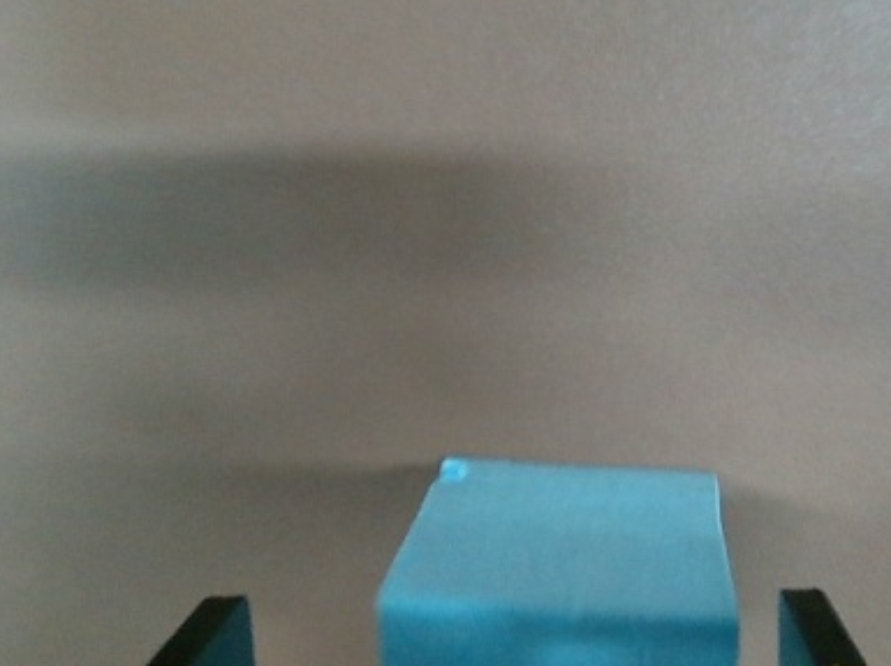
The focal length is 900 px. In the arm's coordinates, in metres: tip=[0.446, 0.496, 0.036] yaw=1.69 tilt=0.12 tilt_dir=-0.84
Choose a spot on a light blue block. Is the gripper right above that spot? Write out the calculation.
Light blue block: pixel (551, 646)
Going straight down, the gripper lands at: (518, 604)
Gap right in the image ≈ 0.009 m
Gap up in the image ≈ 0.005 m, after correcting for the viewing angle (in raw pixels, the point is below the landing spot)
Image right, in the arm's axes = (cos(yaw), sin(yaw)) = (cos(1.69), sin(1.69)) = (-0.119, 0.993)
Image up, in the arm's axes = (-sin(yaw), cos(yaw)) = (-0.993, -0.119)
Move = gap right · image right + gap up · image up = 0.009 · (-0.119, 0.993) + 0.005 · (-0.993, -0.119) = (-0.006, 0.008) m
Target = tip + move = (0.446, 0.496) + (-0.006, 0.008) = (0.440, 0.504) m
Length of the move = √((-0.006)² + 0.008²) = 0.010 m
Lined up (within 0.02 m)? 0.010 < 0.02, so yes
